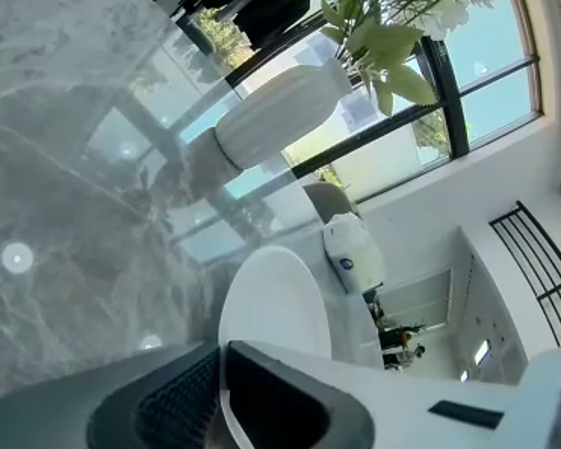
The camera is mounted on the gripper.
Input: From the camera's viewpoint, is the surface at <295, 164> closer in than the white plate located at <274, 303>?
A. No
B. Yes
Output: A. No
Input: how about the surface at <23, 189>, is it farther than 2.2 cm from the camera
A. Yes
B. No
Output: A. Yes
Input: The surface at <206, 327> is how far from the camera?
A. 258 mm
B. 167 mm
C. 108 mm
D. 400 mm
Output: C. 108 mm
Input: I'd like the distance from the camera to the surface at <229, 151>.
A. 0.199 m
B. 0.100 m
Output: A. 0.199 m
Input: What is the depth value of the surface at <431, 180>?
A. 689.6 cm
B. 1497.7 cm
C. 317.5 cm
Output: C. 317.5 cm
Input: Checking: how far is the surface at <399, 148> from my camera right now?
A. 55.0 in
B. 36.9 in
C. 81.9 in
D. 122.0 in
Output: D. 122.0 in
